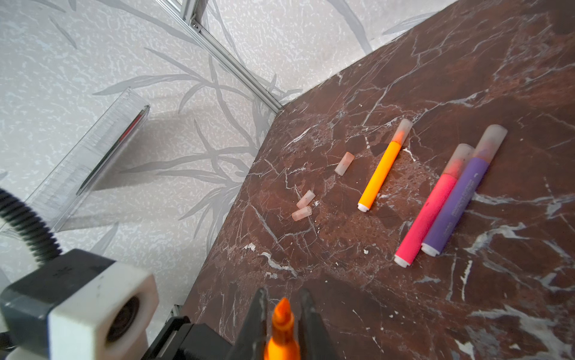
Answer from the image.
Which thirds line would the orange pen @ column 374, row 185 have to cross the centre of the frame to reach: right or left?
left
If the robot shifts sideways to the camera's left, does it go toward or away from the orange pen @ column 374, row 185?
away from
